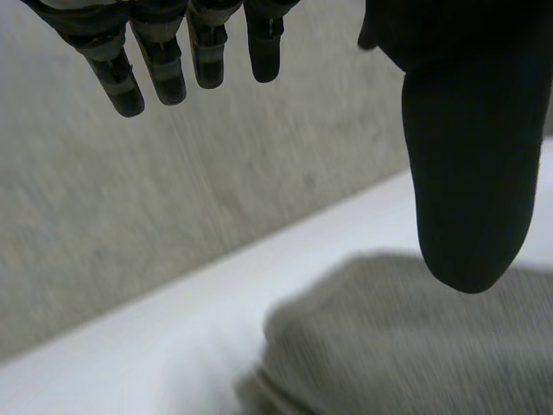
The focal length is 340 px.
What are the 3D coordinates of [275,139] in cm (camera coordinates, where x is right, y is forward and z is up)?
(-0.4, 68.1, 14.2)

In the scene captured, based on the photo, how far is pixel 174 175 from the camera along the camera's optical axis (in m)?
0.604

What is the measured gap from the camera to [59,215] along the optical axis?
53.3 cm

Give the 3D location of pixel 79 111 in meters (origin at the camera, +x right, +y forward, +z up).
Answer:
(-0.315, 0.535, 0.157)

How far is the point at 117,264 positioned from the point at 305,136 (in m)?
0.435

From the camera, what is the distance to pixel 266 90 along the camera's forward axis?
26.25 inches

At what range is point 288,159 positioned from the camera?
69.6 centimetres

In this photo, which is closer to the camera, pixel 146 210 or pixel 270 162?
pixel 146 210

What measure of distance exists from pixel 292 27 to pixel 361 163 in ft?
1.063

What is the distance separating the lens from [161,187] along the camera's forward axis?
59.6 cm

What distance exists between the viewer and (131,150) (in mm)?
572

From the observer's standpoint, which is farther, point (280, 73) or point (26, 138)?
point (280, 73)

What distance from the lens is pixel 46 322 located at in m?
0.535

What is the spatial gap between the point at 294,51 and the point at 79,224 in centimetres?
51.4

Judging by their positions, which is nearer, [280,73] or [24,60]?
[24,60]

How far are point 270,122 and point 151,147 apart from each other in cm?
23.1

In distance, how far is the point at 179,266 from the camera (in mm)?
617
